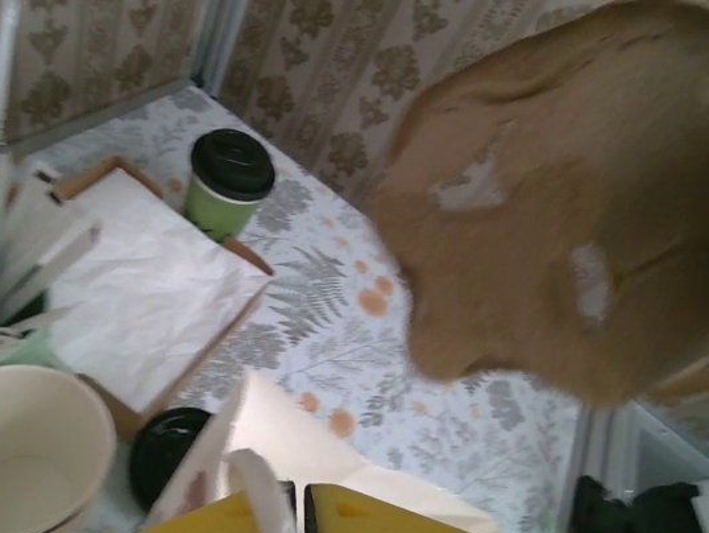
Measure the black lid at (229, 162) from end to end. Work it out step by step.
Real span ≈ 8.5 cm
Edge pixels: (194, 144), (273, 184)
Span in pixels = √((273 - 194)² + (184 - 144)²) = 89 px
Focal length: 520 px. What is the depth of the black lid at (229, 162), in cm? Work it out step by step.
Distance = focal length × real span / span in pixels = 520 × 8.5 / 89 = 49.7 cm
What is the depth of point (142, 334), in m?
0.439
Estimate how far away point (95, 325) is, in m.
0.427
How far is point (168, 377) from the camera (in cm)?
41.9
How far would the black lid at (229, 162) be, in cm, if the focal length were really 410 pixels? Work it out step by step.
Distance = focal length × real span / span in pixels = 410 × 8.5 / 89 = 39.2 cm
